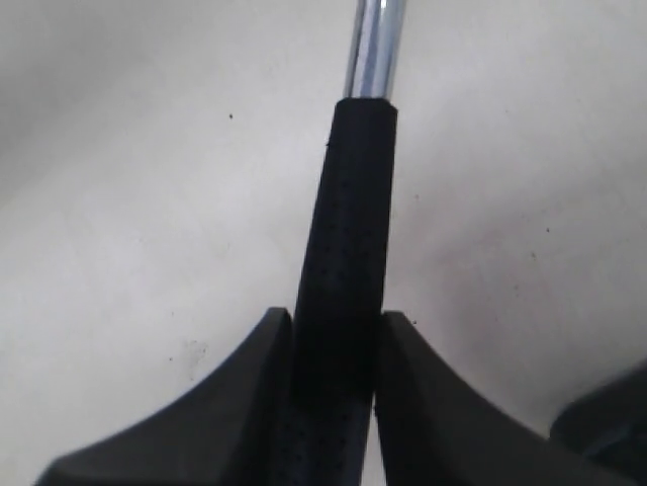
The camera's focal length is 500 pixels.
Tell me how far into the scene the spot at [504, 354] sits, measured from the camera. The distance from the camera to the spot at [504, 354] comes out to 184 millimeters.
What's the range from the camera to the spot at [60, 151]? Looking through the camera, the spot at [60, 151] is about 199 millimeters away.
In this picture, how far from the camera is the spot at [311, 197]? The scene depth at the spot at [311, 197] is 188 millimeters.
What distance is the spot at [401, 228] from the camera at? Seen from the camera, the spot at [401, 228] lies at a depth of 184 millimeters.
